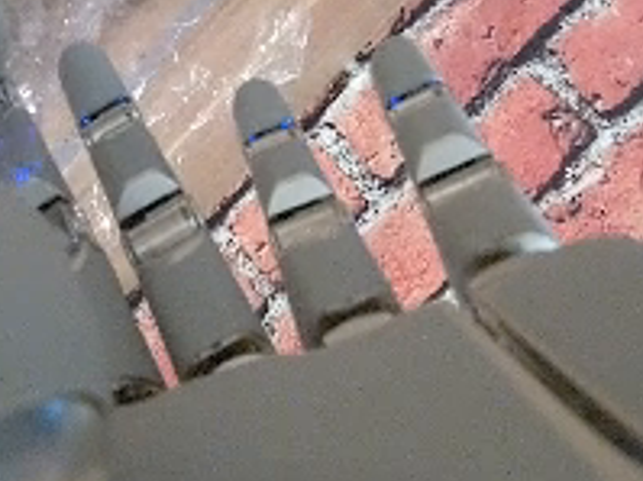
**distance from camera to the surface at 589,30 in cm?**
53 centimetres from the camera.

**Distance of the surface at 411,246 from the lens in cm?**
The surface at 411,246 sits about 52 centimetres away.

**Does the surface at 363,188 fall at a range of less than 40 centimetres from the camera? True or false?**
false

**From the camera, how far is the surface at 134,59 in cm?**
The surface at 134,59 sits about 24 centimetres away.

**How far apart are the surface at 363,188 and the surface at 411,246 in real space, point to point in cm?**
That's roughly 5 centimetres.

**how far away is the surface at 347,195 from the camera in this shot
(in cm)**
About 52 centimetres.

